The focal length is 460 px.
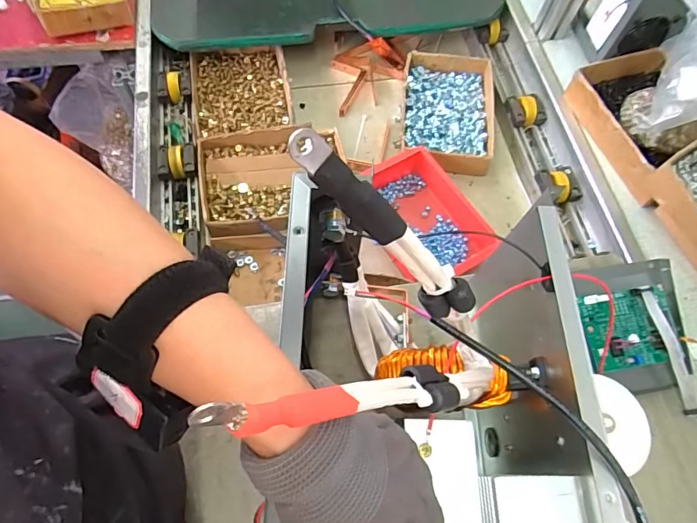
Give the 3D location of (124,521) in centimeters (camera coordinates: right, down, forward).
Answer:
(-13.4, 15.5, 27.6)

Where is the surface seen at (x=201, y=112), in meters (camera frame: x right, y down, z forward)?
(-0.235, -0.238, 0.735)

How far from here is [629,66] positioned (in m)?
0.697

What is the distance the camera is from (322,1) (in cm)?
81.8

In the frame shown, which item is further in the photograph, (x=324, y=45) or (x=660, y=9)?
(x=324, y=45)

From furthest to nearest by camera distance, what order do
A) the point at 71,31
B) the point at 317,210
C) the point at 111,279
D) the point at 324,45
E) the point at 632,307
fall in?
the point at 324,45
the point at 71,31
the point at 632,307
the point at 317,210
the point at 111,279

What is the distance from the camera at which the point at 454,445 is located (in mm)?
318

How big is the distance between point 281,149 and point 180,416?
54.5cm

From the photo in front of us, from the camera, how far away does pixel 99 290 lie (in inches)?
7.87

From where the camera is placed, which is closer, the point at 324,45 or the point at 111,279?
the point at 111,279

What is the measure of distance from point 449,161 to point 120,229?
0.603 metres

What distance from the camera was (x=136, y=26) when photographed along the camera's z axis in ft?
2.491

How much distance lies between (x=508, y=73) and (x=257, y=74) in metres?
0.438

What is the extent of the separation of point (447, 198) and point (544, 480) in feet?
1.564

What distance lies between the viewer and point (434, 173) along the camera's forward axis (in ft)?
2.325

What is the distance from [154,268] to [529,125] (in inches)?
27.79

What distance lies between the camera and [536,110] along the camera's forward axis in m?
0.745

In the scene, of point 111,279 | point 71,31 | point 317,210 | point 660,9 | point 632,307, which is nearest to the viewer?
point 111,279

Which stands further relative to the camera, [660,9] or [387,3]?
[387,3]

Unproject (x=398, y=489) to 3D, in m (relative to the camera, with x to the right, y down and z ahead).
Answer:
(0.023, 0.105, 0.211)

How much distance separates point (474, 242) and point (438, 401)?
1.581 ft

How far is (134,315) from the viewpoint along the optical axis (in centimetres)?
20.1

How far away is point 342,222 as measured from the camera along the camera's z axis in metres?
0.395
